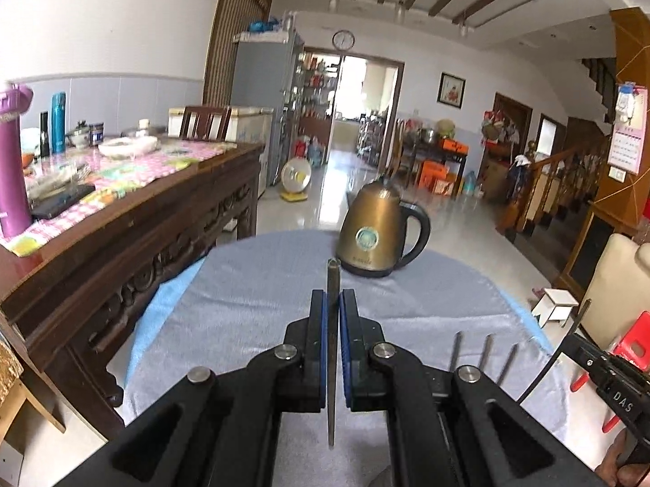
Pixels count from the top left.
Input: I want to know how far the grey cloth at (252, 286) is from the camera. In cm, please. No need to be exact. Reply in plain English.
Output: The grey cloth at (252, 286) has a depth from the camera of 56 cm.
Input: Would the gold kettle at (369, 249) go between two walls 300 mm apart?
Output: Yes.
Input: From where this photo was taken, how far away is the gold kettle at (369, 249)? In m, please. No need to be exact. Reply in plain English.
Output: The distance between the lens and the gold kettle at (369, 249) is 0.64 m.
